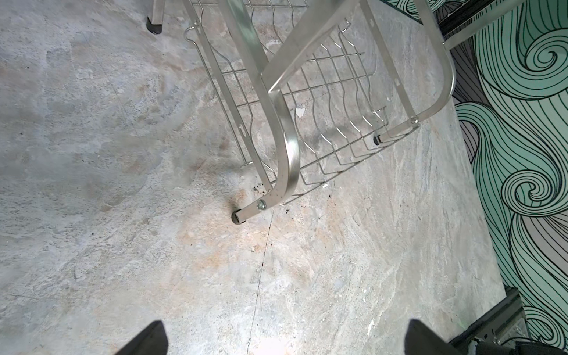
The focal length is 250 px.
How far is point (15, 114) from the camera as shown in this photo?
211mm

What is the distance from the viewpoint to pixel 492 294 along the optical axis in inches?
22.01

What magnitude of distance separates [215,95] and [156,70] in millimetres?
67

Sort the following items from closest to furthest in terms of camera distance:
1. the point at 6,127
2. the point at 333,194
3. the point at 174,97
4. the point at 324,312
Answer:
the point at 6,127
the point at 174,97
the point at 324,312
the point at 333,194

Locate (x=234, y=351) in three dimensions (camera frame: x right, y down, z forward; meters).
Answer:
(-0.052, 0.169, 0.251)

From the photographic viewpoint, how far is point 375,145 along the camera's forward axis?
461mm

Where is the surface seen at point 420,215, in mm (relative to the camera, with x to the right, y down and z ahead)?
(270, 72, 484)

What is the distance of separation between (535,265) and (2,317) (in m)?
0.95

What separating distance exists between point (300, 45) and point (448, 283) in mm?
537

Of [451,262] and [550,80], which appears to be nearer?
[451,262]

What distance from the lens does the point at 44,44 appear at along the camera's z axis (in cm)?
23.5

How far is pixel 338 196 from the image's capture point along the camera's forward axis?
381 millimetres

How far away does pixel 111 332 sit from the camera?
206 millimetres

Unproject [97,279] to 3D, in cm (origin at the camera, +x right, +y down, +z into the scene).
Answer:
(-16.0, 8.2, 21.0)

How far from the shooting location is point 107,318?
0.21 m

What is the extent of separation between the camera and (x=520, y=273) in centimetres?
63.3

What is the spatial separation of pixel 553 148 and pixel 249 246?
2.497ft

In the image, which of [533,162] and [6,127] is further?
[533,162]

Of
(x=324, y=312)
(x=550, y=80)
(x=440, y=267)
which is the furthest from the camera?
(x=550, y=80)

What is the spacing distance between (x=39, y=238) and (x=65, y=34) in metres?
0.18

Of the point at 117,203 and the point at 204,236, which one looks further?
the point at 204,236

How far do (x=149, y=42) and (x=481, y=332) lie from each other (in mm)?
727

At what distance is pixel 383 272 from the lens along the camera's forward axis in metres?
0.39
